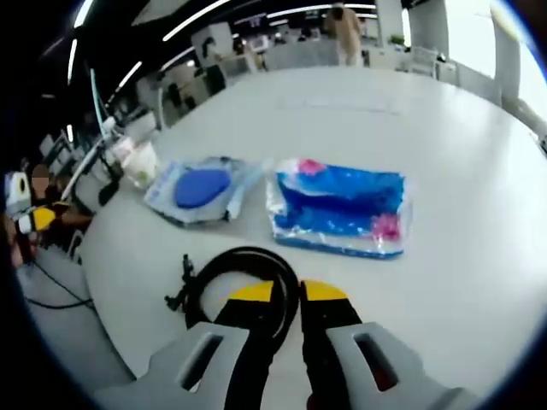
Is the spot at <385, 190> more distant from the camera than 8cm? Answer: Yes
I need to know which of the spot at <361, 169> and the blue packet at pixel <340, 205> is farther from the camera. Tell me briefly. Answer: I think the spot at <361, 169>.
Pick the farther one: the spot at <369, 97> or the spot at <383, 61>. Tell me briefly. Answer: The spot at <383, 61> is the farther one.
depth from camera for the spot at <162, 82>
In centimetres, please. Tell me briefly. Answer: I'd estimate 293.6cm.
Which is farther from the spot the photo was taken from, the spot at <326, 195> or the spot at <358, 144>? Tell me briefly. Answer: My answer is the spot at <358, 144>.
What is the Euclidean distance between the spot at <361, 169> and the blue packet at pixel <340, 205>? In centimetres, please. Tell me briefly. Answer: It's about 7.4cm.
